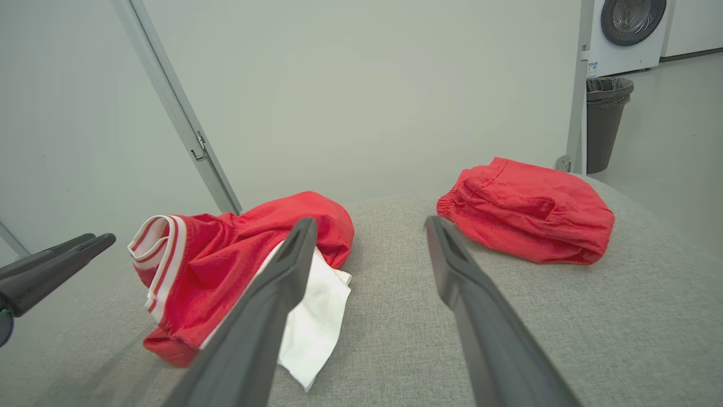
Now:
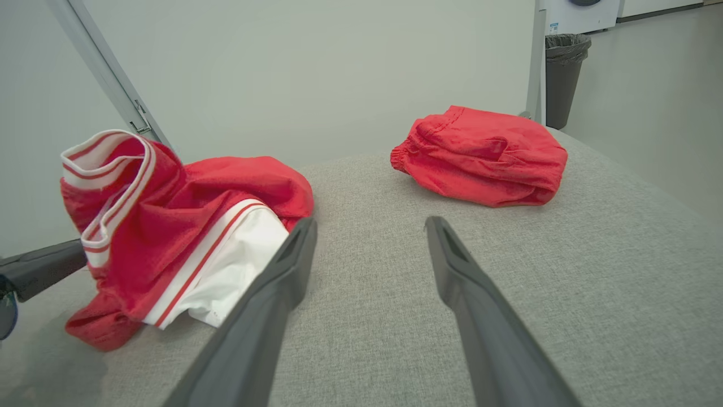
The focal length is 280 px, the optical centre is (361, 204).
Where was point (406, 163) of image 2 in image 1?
[453, 213]
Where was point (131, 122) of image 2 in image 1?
[192, 150]
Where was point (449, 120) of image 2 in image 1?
[494, 173]
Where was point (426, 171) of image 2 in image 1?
[472, 222]
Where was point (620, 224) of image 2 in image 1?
[668, 290]
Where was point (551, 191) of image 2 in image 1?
[598, 253]
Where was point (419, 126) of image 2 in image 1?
[466, 180]
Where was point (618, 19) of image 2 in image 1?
[661, 58]
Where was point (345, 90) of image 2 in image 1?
[386, 129]
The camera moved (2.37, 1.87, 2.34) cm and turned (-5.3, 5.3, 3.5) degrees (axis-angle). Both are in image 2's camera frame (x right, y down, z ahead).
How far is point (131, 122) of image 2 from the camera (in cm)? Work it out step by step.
Same point in image 1: (192, 150)
Lens distortion: too large to triangulate
Estimated depth: about 66.4 cm
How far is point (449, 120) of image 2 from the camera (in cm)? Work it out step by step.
Same point in image 1: (494, 173)
Lens distortion: small
Without the rotation = (494, 173) rotated by (5.3, -5.3, -3.5) degrees = (462, 141)
Shift in y = 141 - 120 = 21 px
Pixels from centre = 141 - 204 = -63 px
Depth = (focal length * move down - pixels from centre * move ahead) / shift = (280 * 1.87 - (-63) * 2.34) / 21 = (523.6 - (-147.42)) / 21 = 671.02 / 21 = 32.0 cm
